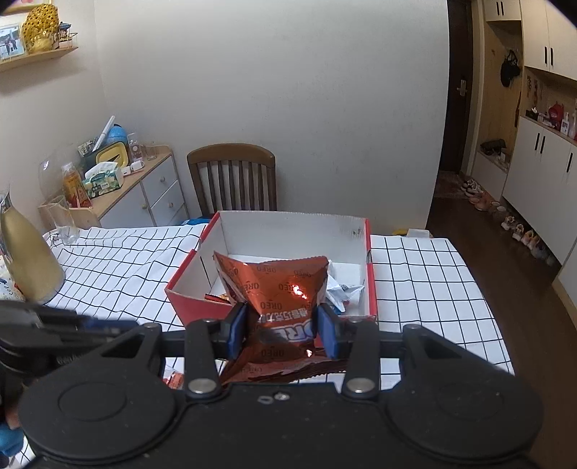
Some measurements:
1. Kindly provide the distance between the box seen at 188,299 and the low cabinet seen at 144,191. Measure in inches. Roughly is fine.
around 32 inches
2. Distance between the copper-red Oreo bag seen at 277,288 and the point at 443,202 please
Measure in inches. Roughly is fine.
around 98 inches
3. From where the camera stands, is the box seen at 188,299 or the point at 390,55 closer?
the box seen at 188,299
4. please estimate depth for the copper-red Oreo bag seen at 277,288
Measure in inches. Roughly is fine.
around 5 inches
